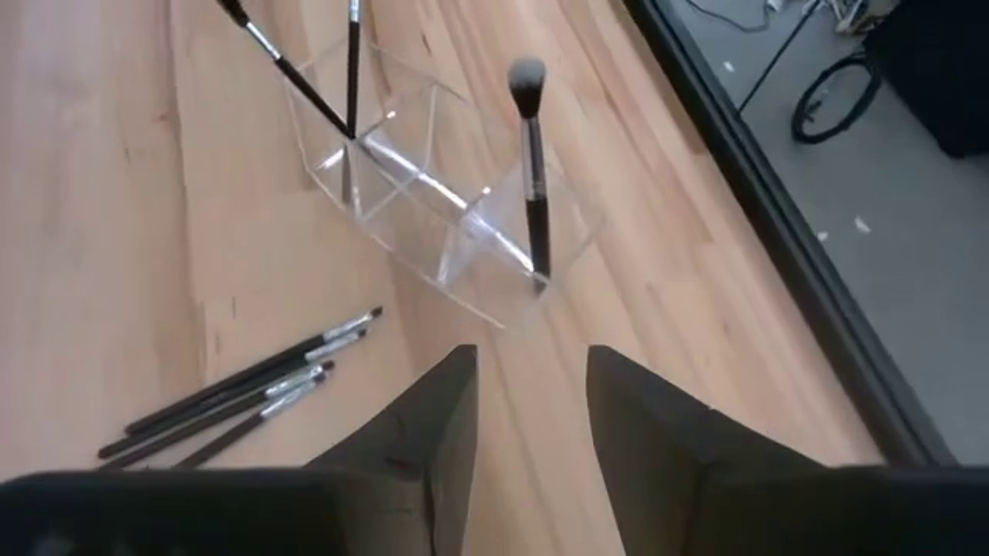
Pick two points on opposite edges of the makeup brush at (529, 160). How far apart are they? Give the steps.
Real size ~ 10.8 cm
Edges: (527, 57), (531, 250)
Apparent size = sqrt((531 - 527)**2 + (250 - 57)**2) = 193 px
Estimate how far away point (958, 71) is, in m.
1.732
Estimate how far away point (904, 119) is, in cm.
185.9
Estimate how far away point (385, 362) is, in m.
0.289
